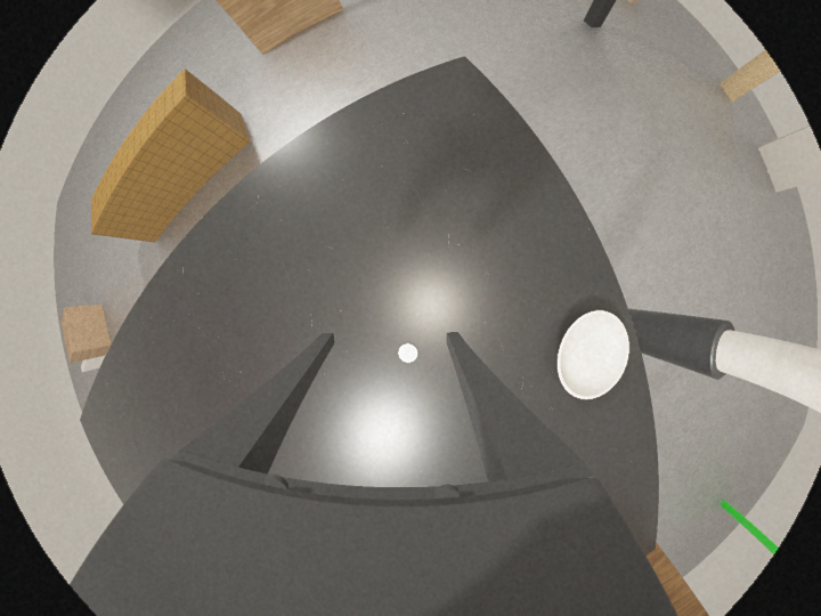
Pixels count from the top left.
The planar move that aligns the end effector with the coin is 1.0 centimeters to the right and 5.8 centimeters down.
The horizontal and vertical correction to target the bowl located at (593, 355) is 21.0 centimeters to the right and 5.9 centimeters down.
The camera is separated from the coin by 26.8 centimeters.
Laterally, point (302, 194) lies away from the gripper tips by 10.6 centimeters to the left.
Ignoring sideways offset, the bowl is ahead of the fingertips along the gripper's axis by 7.7 centimeters.
